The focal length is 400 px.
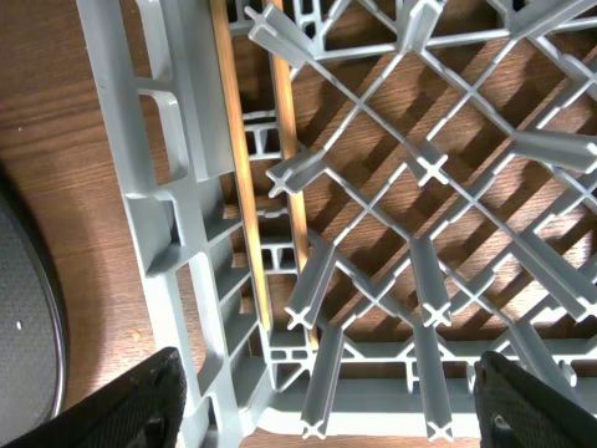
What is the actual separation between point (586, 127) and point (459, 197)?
7.2cm

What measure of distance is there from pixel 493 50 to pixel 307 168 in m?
0.11

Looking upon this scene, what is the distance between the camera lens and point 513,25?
177 millimetres

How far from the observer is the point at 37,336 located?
30.6cm

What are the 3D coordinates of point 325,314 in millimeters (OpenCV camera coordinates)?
(17, 57, 257)

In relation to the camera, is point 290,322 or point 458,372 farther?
point 458,372

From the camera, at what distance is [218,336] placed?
0.20m

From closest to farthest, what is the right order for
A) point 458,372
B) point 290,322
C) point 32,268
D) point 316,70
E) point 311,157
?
point 290,322
point 311,157
point 316,70
point 458,372
point 32,268

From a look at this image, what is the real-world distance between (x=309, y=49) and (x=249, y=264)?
0.12 metres

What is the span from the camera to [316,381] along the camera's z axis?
19.6 centimetres

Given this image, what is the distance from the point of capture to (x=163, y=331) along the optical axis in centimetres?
16.5

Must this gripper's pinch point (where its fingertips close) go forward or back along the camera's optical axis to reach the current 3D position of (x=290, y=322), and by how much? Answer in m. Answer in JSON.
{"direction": "forward", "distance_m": 0.061}

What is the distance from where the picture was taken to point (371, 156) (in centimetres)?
22.5

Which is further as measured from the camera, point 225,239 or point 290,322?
point 225,239

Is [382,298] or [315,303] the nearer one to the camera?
[315,303]

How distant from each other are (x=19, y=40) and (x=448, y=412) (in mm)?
312

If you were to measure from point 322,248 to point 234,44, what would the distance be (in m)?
0.12

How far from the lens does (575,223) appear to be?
0.690ft

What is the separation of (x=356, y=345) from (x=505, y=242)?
108mm

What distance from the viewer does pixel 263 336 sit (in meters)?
0.25

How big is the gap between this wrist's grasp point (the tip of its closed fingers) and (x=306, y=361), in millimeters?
163

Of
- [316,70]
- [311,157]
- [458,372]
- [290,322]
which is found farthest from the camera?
[458,372]

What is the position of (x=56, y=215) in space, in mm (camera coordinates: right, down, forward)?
(-162, -5, 281)

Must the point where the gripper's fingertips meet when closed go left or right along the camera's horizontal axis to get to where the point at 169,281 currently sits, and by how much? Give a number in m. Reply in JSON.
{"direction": "left", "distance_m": 0.056}

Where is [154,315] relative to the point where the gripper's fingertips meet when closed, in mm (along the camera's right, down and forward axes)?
(-62, 1, 68)

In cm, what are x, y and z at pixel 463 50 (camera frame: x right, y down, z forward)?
(8.4, -8.8, 19.9)

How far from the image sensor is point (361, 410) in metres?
0.24
